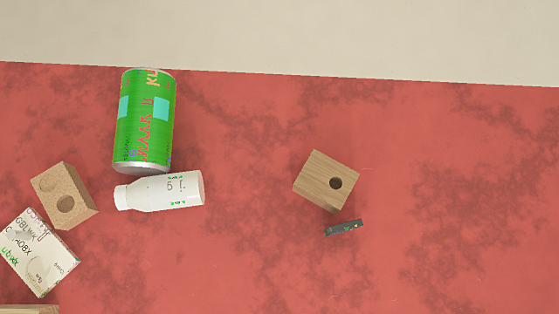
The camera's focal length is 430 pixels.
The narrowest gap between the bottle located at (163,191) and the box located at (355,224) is 14.9 centimetres.
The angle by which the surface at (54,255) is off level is 0 degrees.
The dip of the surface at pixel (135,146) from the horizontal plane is 4 degrees.
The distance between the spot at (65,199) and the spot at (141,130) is 13.1 centimetres.
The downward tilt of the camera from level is 76 degrees.
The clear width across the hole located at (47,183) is 2.1 centimetres.
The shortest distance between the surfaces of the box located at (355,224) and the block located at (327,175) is 1.5 centimetres.
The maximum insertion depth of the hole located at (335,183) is 2.2 centimetres.
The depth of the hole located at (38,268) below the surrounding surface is 0.4 centimetres.
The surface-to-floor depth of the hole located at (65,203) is 1.1 centimetres.
